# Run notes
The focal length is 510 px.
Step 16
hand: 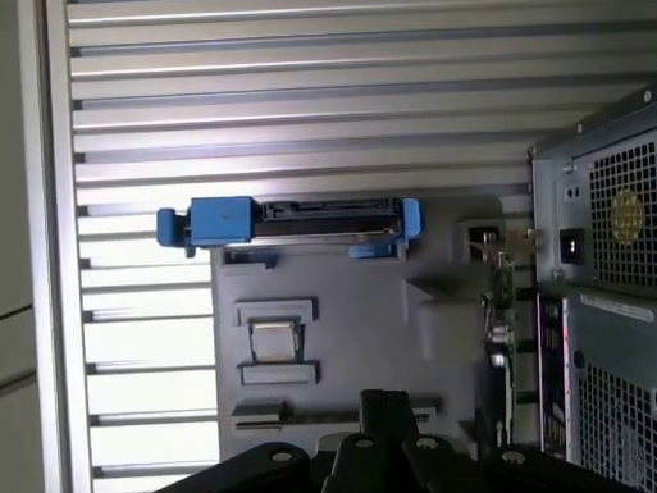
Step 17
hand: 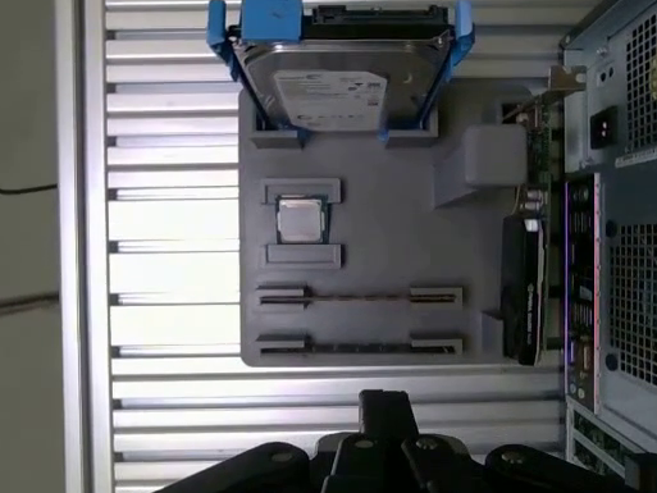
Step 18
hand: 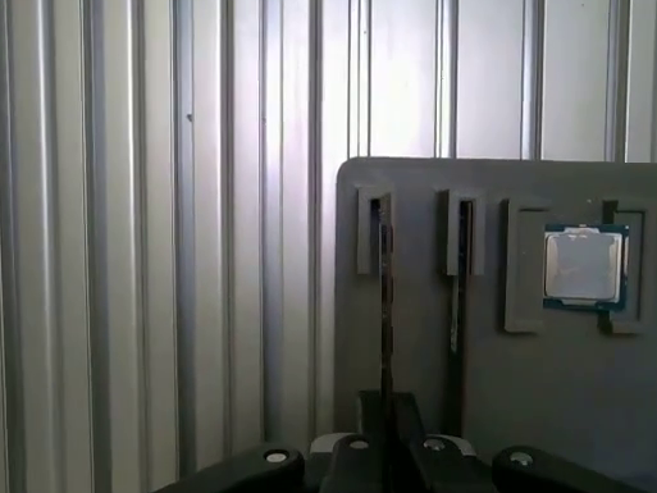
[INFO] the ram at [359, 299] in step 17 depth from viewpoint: 37 centimeters
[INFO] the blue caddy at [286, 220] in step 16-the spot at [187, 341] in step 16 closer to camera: the blue caddy at [286, 220] in step 16
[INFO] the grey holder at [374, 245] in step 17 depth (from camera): 37 centimeters
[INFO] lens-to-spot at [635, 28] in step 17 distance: 30 centimeters
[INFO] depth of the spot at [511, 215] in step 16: 37 centimeters
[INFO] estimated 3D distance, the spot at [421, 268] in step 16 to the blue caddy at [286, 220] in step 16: 17 centimeters
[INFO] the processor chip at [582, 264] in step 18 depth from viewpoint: 21 centimeters
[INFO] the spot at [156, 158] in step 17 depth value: 38 centimeters
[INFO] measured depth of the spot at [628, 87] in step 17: 31 centimeters
